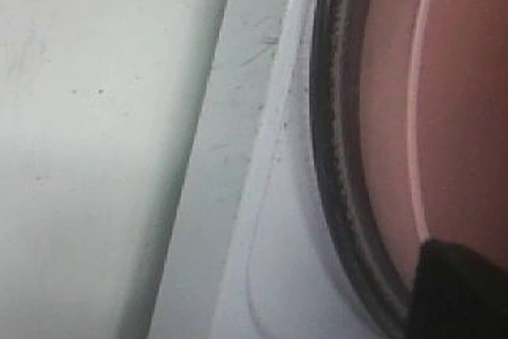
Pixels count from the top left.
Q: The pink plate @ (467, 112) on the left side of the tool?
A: No.
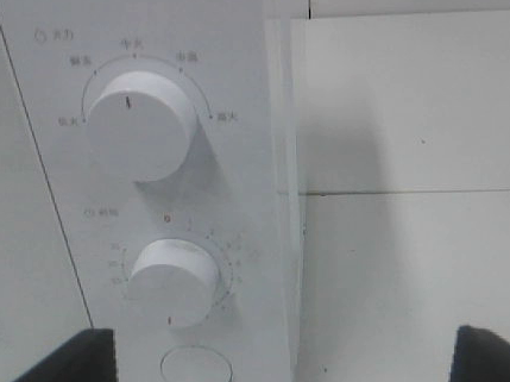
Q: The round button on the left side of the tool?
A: Yes.
